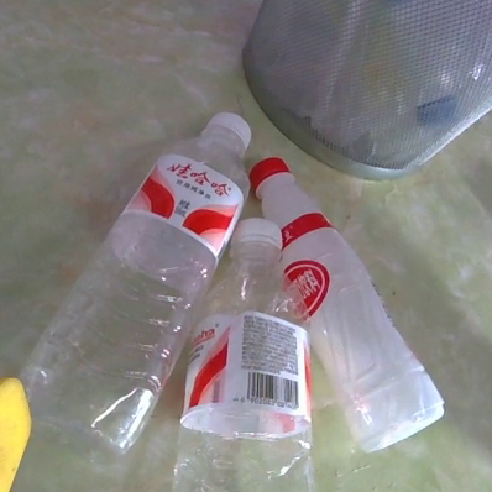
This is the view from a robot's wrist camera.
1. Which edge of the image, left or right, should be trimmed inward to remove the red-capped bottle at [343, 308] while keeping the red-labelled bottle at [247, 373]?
right
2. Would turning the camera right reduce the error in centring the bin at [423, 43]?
yes
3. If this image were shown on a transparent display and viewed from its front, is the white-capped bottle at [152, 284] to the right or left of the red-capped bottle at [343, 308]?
left
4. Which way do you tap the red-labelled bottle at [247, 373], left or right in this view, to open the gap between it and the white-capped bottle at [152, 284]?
right
